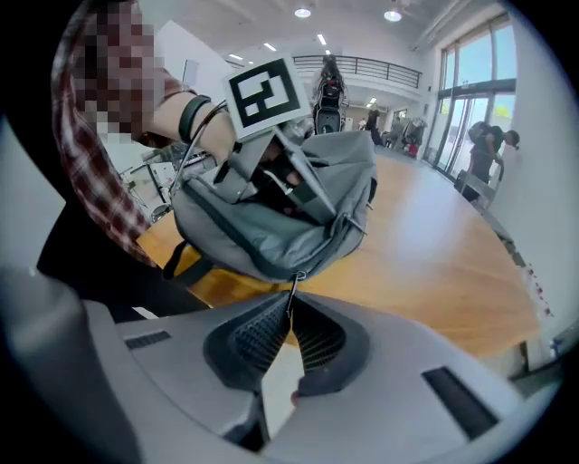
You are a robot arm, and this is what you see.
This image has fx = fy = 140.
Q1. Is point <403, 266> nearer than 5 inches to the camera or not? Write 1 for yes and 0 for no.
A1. 0

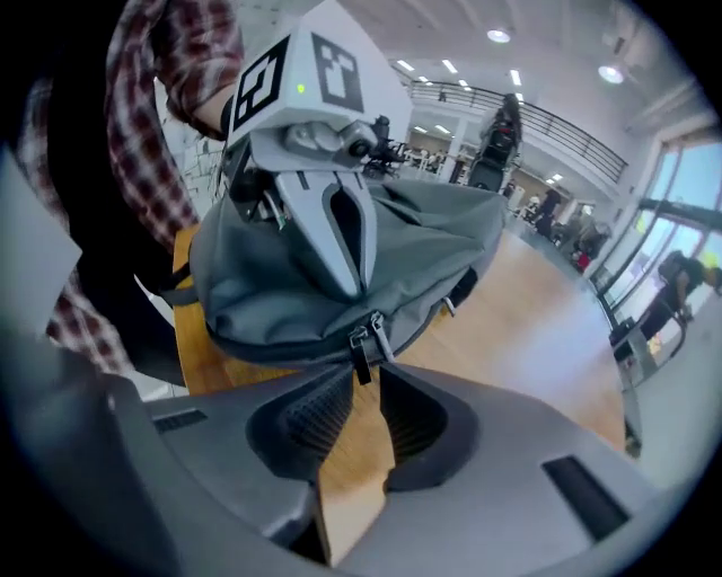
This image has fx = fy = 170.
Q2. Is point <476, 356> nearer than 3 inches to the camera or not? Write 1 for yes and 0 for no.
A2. 0

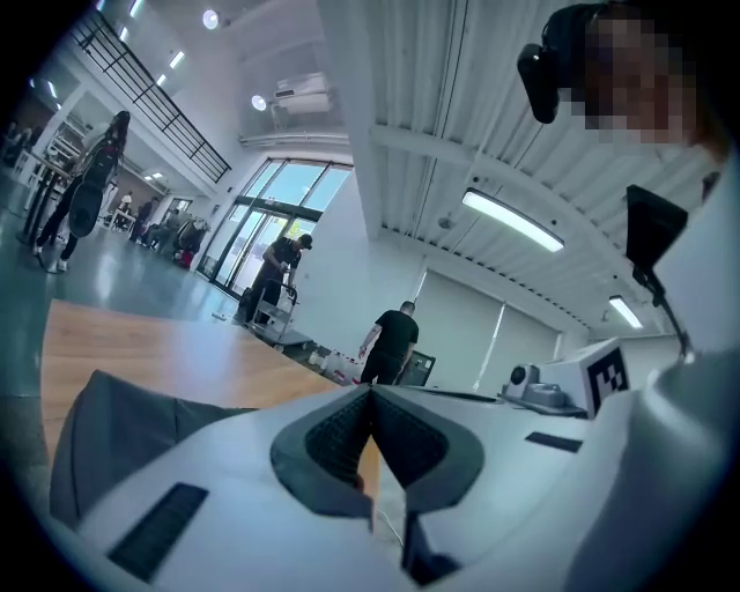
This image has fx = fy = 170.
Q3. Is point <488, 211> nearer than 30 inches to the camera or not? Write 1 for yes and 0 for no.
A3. 0

